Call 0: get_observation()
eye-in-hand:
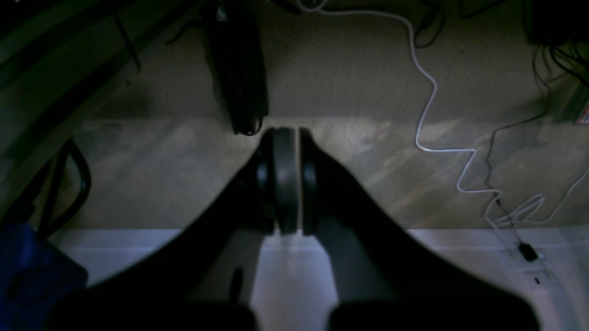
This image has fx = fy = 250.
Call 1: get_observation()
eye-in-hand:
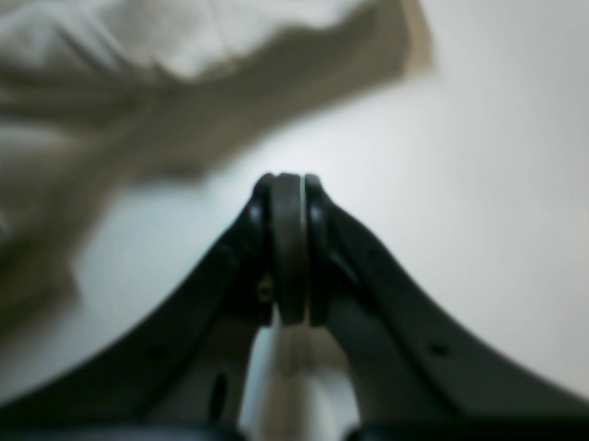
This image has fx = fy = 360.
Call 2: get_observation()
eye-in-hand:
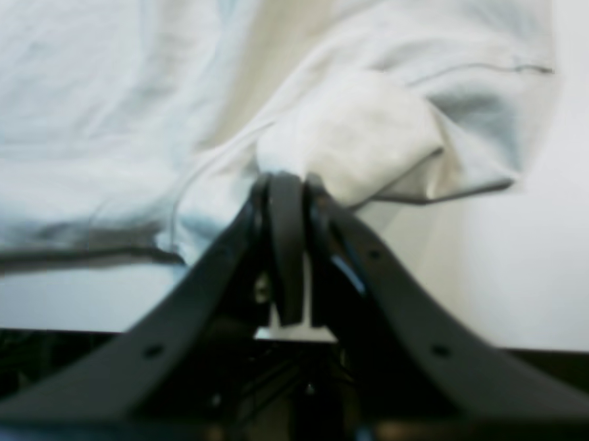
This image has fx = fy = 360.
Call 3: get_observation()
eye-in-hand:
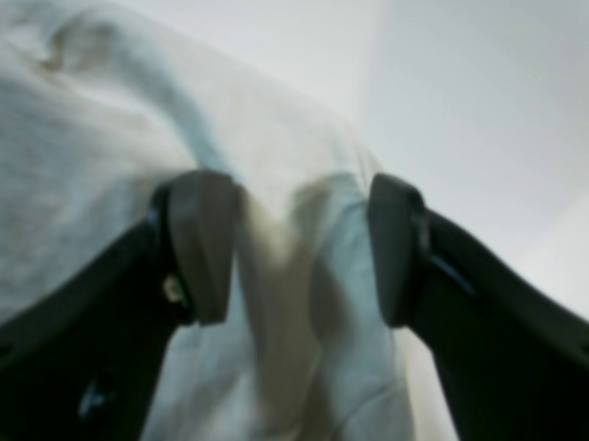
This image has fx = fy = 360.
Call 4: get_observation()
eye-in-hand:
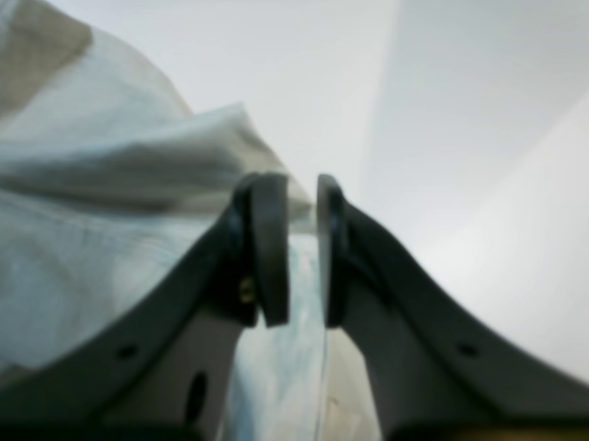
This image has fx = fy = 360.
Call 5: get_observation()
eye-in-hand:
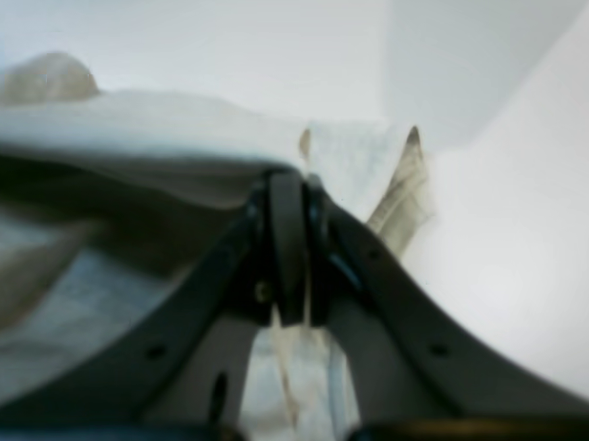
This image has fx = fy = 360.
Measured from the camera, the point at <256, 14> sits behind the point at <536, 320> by 4.5 cm.
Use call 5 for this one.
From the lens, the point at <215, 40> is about 23.4 cm away.
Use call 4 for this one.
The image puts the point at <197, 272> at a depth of 7.9 cm.
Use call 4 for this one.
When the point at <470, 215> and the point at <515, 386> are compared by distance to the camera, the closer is the point at <515, 386>.
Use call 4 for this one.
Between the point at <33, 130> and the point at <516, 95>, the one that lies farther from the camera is the point at <516, 95>.
